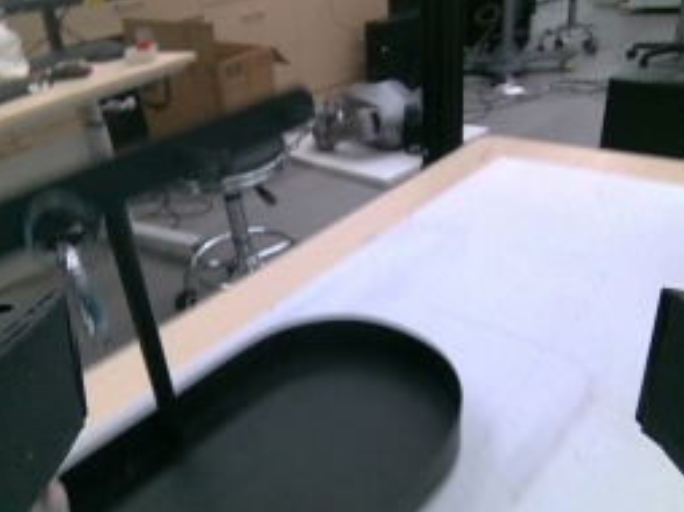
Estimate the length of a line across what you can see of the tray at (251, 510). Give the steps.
Actual size: about 20.1 cm
Edges: (86, 458), (449, 462)
Size in the image = sqrt((449 - 86)^2 + (462 - 458)^2) = 363 px
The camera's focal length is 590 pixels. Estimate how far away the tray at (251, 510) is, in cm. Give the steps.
Depth = focal length * actual size / size in the image = 590 * 20.1 / 363 = 32.7 cm
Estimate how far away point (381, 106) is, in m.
2.38
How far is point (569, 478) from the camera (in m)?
0.31
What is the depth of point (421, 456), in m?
0.34
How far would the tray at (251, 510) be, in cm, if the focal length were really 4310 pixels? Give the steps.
Depth = focal length * actual size / size in the image = 4310 * 20.1 / 363 = 238.7 cm
